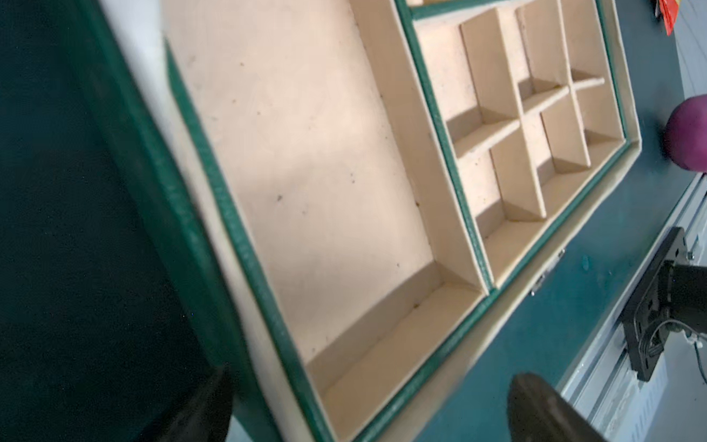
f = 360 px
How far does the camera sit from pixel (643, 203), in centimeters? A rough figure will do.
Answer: roughly 36 centimeters
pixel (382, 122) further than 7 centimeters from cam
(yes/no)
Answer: yes
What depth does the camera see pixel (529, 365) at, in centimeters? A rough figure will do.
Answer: roughly 24 centimeters
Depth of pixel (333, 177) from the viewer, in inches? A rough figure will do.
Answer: roughly 4 inches
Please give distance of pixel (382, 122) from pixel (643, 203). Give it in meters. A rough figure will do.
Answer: roughly 0.38 meters
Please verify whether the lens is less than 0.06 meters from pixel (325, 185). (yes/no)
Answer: no
